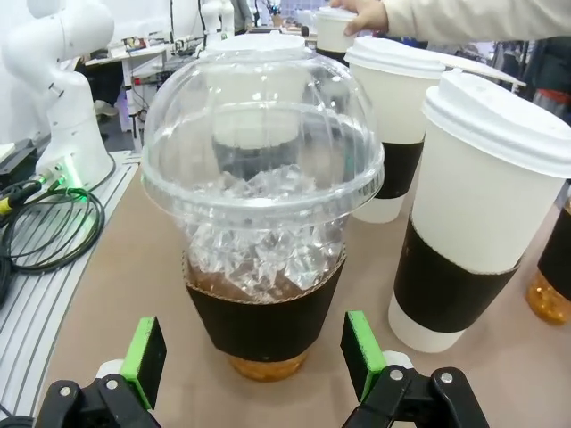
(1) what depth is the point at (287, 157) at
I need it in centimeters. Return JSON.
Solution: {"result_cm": 9.1}
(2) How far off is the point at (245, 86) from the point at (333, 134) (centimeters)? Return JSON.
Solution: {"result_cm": 3.0}
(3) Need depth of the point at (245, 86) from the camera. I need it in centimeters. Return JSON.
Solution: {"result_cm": 9.1}
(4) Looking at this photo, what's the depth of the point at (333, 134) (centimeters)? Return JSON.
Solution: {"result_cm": 9.4}
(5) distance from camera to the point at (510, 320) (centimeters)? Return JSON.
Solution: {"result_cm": 21.5}
